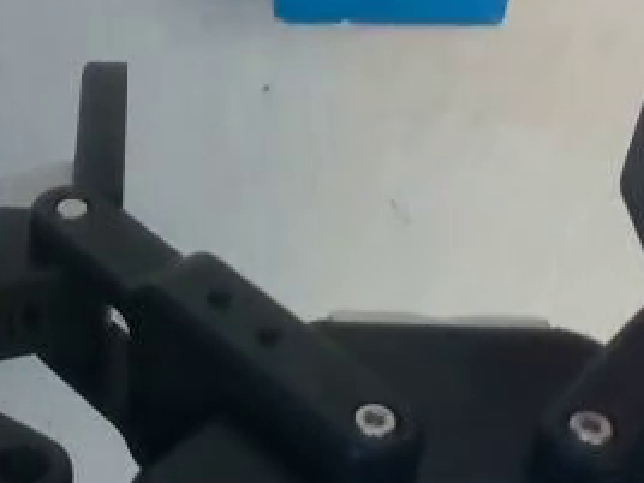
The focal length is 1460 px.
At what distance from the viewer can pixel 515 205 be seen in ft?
1.370

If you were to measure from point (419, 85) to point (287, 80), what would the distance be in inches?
1.37

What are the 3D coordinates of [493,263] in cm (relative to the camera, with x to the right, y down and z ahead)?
(5.0, 0.6, 43.0)

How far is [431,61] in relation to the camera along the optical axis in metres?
0.386

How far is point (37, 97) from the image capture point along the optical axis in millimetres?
386

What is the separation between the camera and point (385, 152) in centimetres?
40.3

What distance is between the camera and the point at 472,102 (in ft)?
1.296

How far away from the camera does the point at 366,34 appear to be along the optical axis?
380 mm

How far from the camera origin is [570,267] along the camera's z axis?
43.2 centimetres

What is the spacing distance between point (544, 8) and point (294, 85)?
0.216ft

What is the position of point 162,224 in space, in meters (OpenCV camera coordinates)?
(-0.045, -0.005, 0.414)

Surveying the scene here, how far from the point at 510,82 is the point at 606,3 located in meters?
0.031

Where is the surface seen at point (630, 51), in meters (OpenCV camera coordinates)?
(0.079, -0.049, 0.388)

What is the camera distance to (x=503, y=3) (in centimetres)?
32.0

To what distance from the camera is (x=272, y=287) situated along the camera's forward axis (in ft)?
1.412
